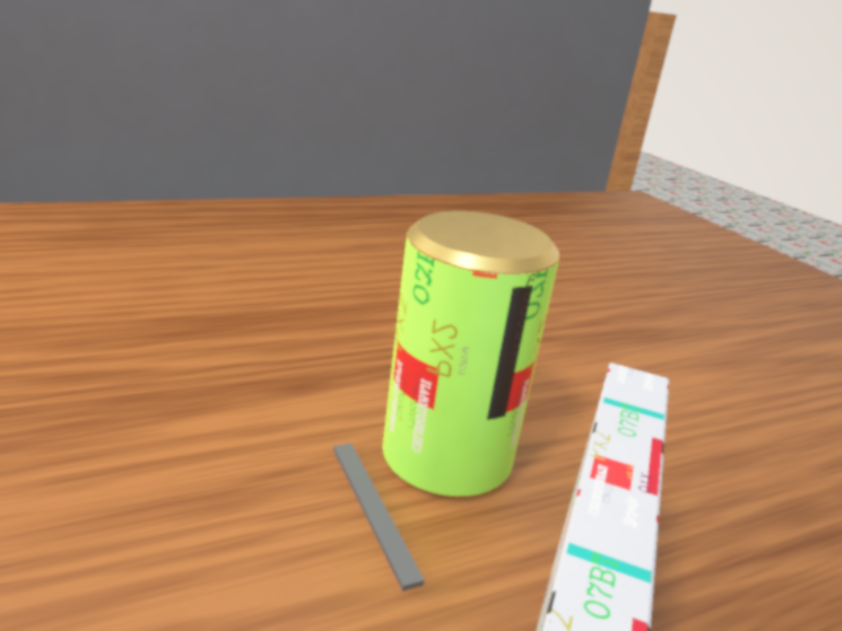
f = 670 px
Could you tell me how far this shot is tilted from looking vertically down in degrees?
64 degrees

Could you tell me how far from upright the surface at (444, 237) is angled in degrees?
90 degrees

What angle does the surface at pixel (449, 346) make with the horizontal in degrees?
90 degrees

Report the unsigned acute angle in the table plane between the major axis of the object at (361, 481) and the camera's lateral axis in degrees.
66 degrees

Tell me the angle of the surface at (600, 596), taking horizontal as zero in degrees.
0 degrees

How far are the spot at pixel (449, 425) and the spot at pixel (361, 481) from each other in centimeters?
5.4 cm

